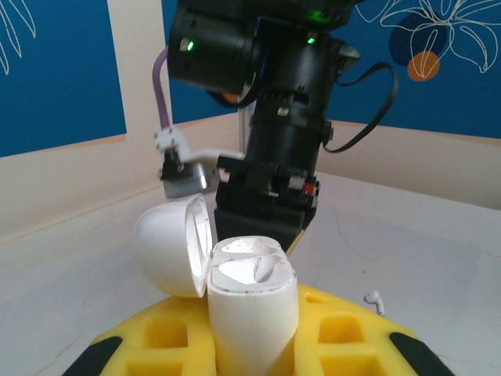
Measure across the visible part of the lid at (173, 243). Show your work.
True span ≈ 2.1 cm
Opposite edges: (169, 202), (180, 295)
Span in the image = √((180 − 169)² + (295 − 202)²) = 94 px
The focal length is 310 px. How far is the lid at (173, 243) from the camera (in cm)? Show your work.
Depth = focal length × true span ÷ span in the image = 310 × 2.1 ÷ 94 = 6.9 cm
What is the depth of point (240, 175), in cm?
21.0
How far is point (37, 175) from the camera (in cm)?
52.9
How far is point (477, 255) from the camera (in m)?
0.449
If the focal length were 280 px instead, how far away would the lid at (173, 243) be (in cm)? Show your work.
Depth = focal length × true span ÷ span in the image = 280 × 2.1 ÷ 94 = 6.3 cm
